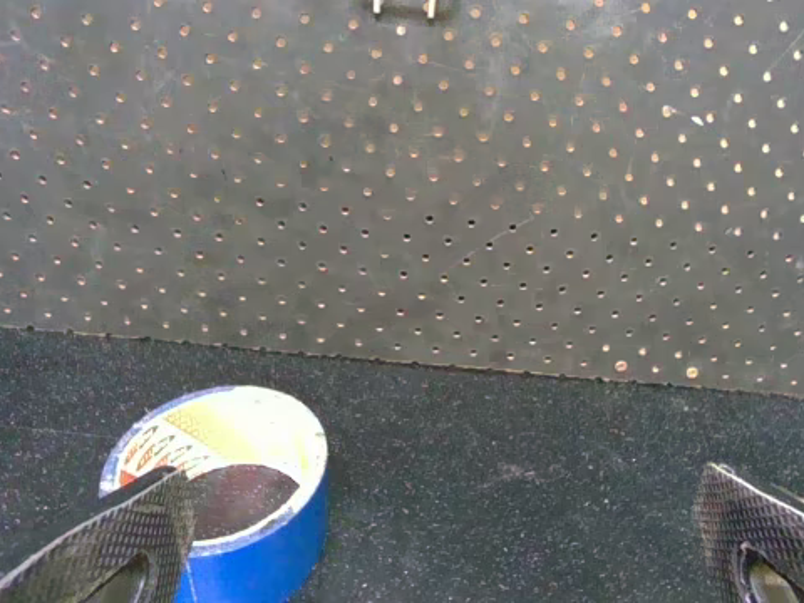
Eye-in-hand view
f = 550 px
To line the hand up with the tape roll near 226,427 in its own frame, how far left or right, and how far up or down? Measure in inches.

left by 4.4 inches, down by 4.3 inches

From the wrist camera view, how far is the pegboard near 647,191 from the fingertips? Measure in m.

about 0.278 meters

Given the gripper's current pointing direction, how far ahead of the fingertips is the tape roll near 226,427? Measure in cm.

about 13.7 centimeters

